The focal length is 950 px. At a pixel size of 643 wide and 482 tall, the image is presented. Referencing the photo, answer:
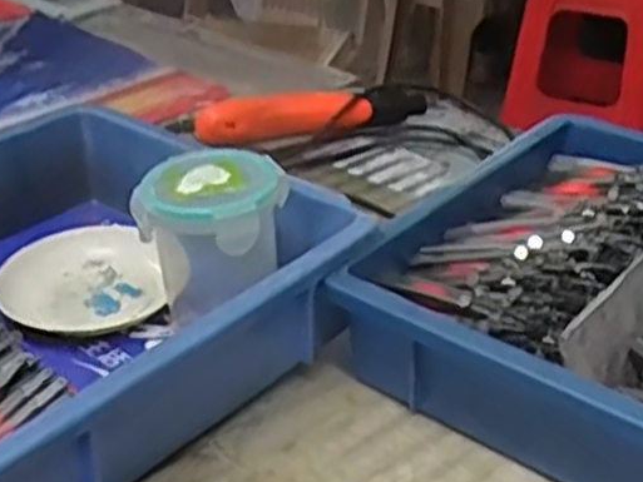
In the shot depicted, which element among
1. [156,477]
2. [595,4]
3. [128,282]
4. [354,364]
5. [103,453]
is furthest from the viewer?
[595,4]

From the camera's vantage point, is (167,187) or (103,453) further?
(167,187)

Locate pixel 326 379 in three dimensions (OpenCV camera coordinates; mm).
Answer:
(3, 82, 557)

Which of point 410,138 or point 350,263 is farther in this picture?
point 410,138

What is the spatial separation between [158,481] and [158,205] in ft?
0.47

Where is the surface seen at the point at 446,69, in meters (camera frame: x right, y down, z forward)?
(0.299, -0.410, 2.260)

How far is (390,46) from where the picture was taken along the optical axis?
2338 mm

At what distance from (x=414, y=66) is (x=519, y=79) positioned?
42.6 centimetres

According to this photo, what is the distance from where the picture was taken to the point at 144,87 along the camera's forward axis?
3.068 ft

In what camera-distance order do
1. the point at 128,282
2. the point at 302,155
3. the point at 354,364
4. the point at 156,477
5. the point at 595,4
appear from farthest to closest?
1. the point at 595,4
2. the point at 302,155
3. the point at 128,282
4. the point at 354,364
5. the point at 156,477

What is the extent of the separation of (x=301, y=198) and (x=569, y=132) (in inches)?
9.35

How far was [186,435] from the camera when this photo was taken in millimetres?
501

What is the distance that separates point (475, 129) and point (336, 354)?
1.202 ft

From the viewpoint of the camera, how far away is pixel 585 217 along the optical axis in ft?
1.83

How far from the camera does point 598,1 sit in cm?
192.0

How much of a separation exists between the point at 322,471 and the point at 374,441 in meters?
0.04

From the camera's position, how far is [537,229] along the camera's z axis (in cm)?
55.9

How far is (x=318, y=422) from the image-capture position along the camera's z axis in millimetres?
524

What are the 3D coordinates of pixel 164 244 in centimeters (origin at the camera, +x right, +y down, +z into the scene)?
(-8.9, 0.2, 54.1)

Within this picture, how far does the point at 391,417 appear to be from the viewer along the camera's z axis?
20.94 inches

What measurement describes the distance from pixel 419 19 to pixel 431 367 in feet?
6.29

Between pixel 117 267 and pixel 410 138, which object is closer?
pixel 117 267

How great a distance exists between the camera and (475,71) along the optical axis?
2267mm
